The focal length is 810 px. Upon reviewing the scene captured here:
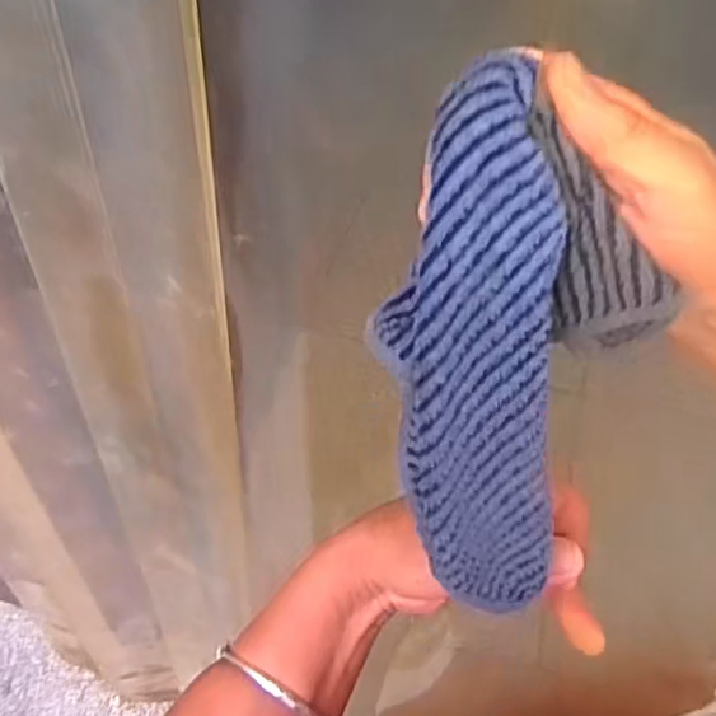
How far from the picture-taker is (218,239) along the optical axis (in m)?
0.50

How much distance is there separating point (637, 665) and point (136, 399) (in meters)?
0.52

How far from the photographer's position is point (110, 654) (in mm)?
1229

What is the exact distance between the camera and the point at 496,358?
0.29 m

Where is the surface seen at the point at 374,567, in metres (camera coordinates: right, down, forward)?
(0.008, 0.107, 0.413)

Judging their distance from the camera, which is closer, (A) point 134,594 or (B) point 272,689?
(B) point 272,689

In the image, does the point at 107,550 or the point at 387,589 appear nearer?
the point at 387,589

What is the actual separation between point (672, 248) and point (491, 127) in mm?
77

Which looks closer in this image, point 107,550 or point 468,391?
point 468,391

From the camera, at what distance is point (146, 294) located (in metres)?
0.62

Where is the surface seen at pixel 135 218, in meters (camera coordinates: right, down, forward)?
(-0.156, -0.098, 0.569)

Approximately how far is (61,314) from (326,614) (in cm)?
37.7

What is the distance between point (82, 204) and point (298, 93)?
21.0cm

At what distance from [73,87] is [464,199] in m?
0.34

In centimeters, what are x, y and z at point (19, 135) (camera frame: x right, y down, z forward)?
(-22.3, -14.7, 53.7)

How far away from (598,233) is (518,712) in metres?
0.63

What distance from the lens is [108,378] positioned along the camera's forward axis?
0.71 m

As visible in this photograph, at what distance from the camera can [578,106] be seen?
0.26 m

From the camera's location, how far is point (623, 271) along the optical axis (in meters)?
0.28

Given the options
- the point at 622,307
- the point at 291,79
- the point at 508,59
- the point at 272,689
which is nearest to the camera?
the point at 508,59

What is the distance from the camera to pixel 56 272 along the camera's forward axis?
0.63 meters

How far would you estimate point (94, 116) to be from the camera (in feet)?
1.68

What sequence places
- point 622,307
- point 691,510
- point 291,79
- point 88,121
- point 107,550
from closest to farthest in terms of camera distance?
1. point 622,307
2. point 291,79
3. point 88,121
4. point 691,510
5. point 107,550
